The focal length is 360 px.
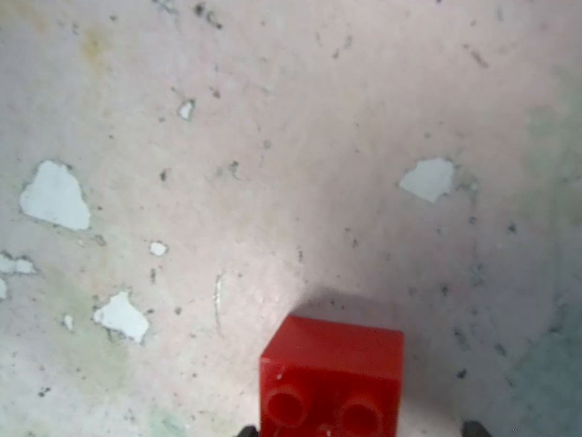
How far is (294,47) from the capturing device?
0.279ft

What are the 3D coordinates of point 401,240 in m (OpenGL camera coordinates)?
(0.028, -0.005, -0.086)

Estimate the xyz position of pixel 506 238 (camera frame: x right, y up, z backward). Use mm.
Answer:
(51, -4, -78)

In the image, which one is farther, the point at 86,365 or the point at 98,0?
the point at 86,365

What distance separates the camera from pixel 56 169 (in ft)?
0.367

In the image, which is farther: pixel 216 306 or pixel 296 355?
pixel 216 306

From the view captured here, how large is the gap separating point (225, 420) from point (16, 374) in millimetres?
73

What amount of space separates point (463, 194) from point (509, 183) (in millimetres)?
10

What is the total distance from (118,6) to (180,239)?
0.179 feet

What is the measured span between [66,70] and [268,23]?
55 millimetres

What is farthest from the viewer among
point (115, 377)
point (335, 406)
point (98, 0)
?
point (115, 377)

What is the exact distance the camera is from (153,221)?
0.106 meters

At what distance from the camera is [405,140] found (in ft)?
0.266

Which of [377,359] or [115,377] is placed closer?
[377,359]

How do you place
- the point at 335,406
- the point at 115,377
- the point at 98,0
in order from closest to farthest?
the point at 335,406 < the point at 98,0 < the point at 115,377

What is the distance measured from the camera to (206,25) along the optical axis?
0.297 ft

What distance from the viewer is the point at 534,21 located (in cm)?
6.8

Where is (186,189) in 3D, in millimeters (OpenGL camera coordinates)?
(-26, 7, -101)

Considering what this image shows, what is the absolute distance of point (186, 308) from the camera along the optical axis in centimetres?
10.9

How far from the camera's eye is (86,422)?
0.130 metres

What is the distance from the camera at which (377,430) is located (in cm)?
7.1

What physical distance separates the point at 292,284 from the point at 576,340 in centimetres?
7.2
